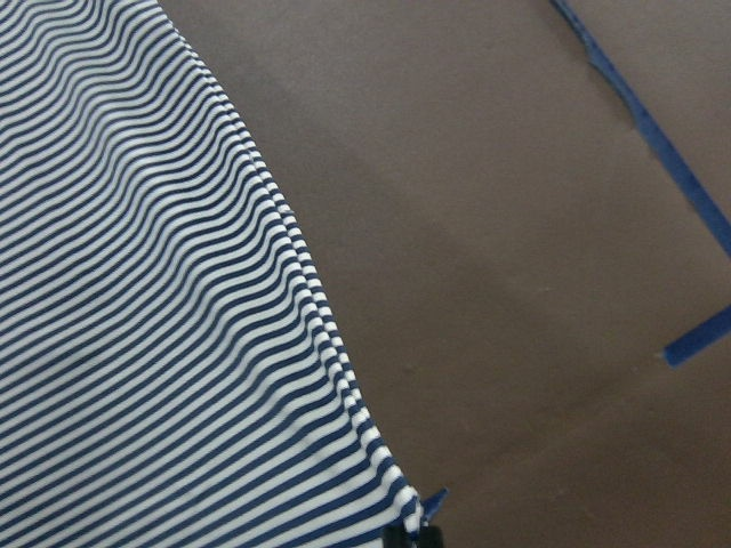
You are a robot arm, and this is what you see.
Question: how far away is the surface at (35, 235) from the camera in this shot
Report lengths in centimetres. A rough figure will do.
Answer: 25 cm.

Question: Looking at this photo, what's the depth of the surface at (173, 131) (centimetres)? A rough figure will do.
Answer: 25 cm.

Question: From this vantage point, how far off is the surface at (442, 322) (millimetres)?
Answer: 251 mm.

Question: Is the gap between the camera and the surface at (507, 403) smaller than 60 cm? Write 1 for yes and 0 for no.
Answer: 1

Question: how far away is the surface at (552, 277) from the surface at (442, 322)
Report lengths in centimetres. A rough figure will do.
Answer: 6 cm.

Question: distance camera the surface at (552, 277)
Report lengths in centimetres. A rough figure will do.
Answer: 25 cm.

